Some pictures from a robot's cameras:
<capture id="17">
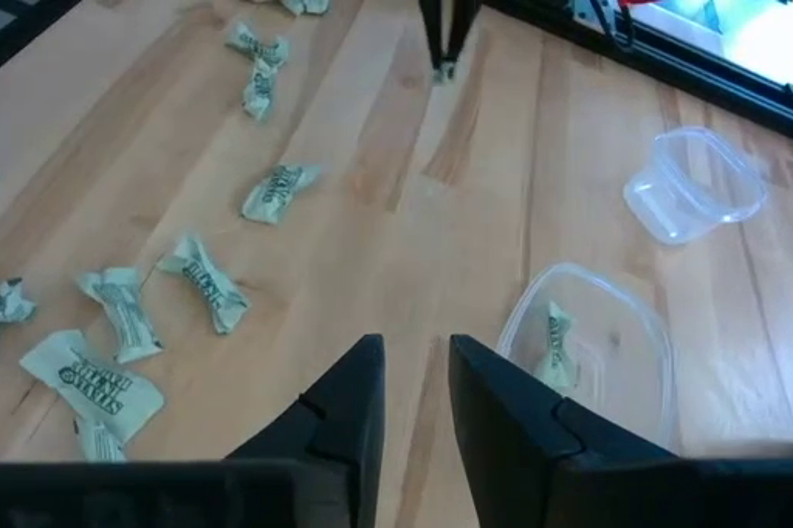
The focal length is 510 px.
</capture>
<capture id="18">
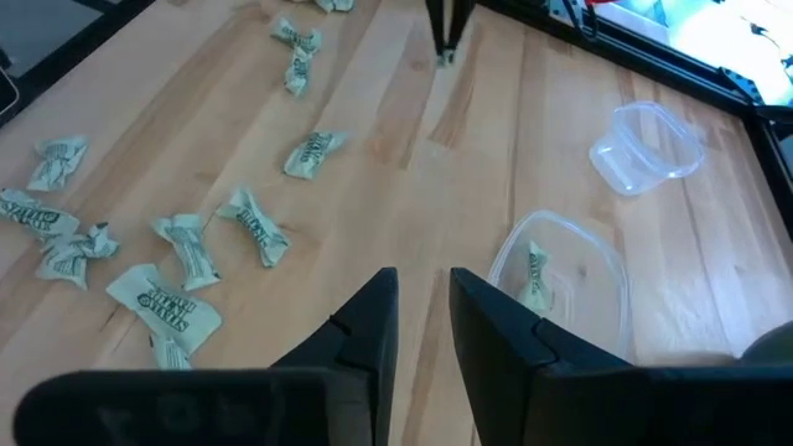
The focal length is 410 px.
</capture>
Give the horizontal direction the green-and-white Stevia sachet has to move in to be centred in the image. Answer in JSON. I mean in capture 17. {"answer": "right"}
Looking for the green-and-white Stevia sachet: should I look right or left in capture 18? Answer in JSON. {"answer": "left"}
